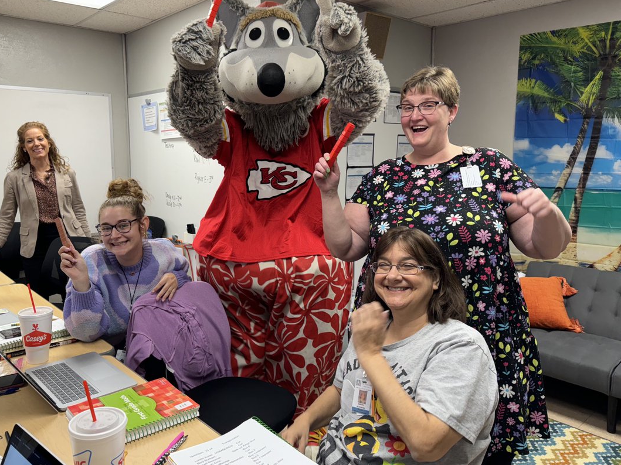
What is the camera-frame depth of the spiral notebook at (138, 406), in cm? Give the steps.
Opposite edges: (66, 414), (198, 404)
True span across the view ~ 30.0 cm
Span in the image = sqrt((198 - 66)**2 + (414 - 404)**2) = 132 px
Focal length ~ 490 px
Depth = focal length * true span / span in the image = 490 * 30.0 / 132 = 111.4 cm
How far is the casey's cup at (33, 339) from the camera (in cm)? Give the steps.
Opposite edges: (35, 307), (35, 365)
True span across the view ~ 16.0 cm
Span in the image = 365 - 307 = 58 px
Depth = focal length * true span / span in the image = 490 * 16.0 / 58 = 135.2 cm
